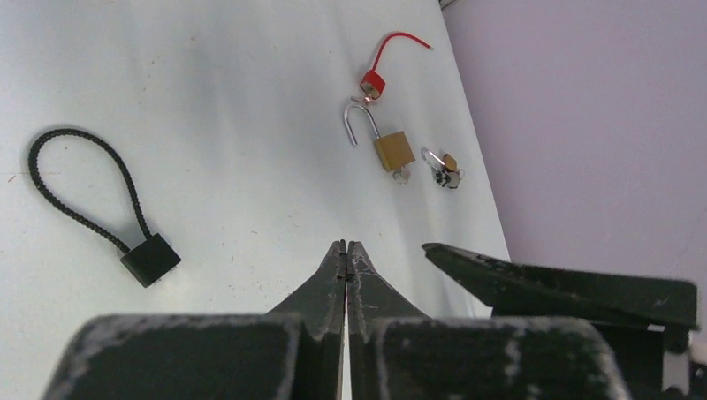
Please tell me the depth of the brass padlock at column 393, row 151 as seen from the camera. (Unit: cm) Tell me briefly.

Around 55.7 centimetres.

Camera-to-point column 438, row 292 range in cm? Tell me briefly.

I'd say 57.2 centimetres.

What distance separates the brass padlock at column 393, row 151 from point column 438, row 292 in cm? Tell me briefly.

My estimate is 22.3 centimetres.

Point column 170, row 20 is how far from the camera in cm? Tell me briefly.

38.1 centimetres or so.

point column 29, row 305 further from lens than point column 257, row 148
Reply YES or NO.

NO

